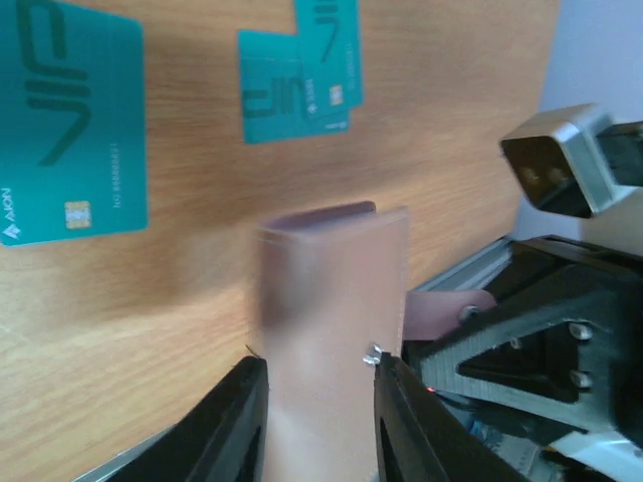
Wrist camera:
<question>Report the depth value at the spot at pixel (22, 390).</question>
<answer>roughly 0.158 m</answer>
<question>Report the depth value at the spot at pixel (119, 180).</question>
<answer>roughly 0.164 m</answer>
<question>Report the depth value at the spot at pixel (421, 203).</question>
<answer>roughly 0.359 m</answer>
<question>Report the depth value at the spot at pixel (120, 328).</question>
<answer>roughly 0.181 m</answer>
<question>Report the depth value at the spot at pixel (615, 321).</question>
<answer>roughly 0.146 m</answer>
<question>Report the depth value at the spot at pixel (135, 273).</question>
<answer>roughly 0.179 m</answer>
